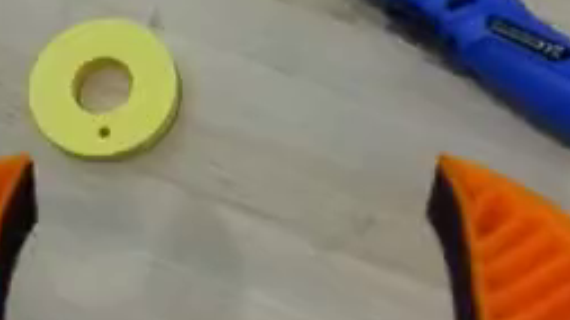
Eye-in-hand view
* **width of the yellow disc:** 9.0 cm
